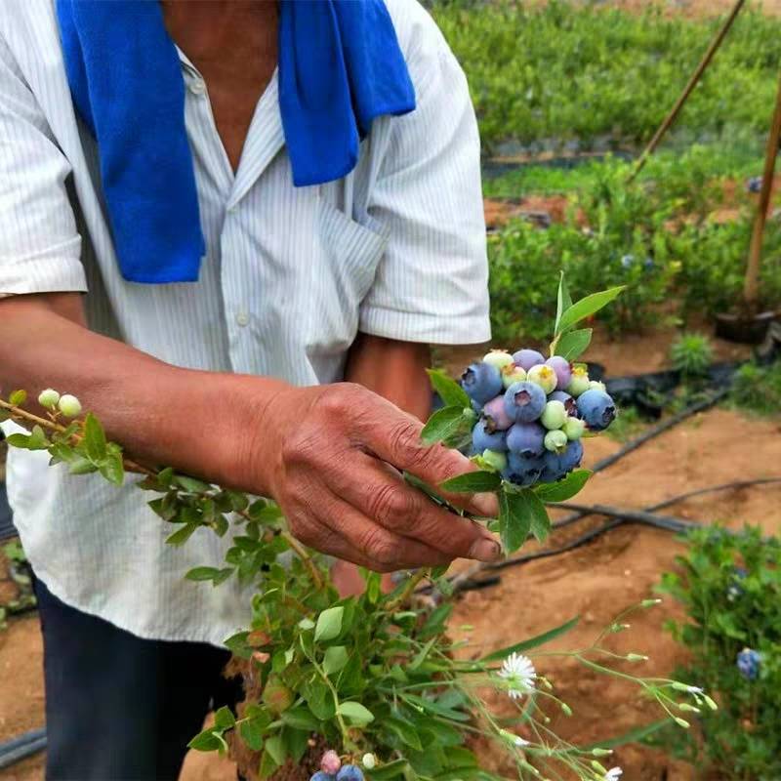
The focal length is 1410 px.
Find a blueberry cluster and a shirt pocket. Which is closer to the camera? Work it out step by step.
Blueberry cluster: pixel (533, 414), depth ≈ 67.8 cm
Shirt pocket: pixel (340, 277), depth ≈ 113.7 cm
Compare the depths: 67.8 < 113.7
Answer: blueberry cluster
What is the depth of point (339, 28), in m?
1.075
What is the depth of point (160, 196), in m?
1.022
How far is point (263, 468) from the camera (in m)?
0.853
